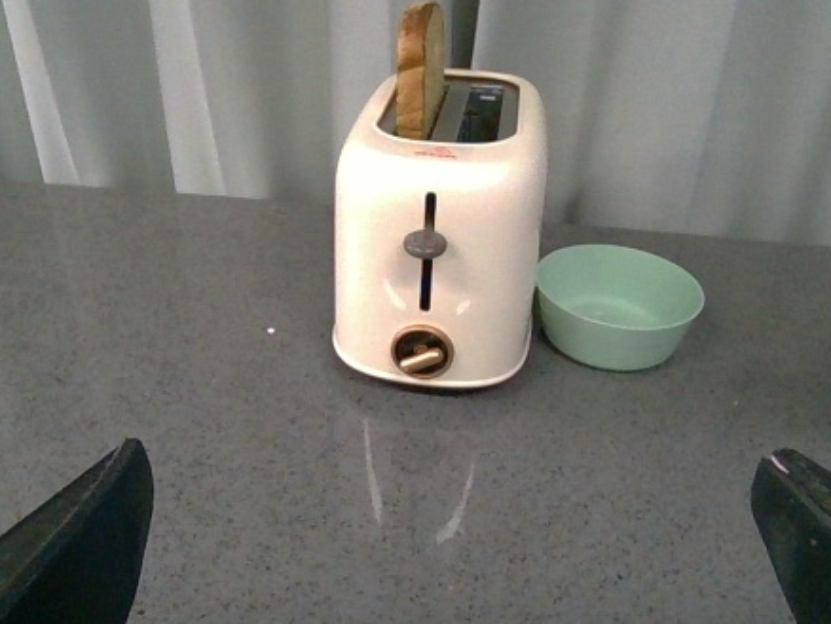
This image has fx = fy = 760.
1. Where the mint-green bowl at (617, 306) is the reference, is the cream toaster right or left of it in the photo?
left
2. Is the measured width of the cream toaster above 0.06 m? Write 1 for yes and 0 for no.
1
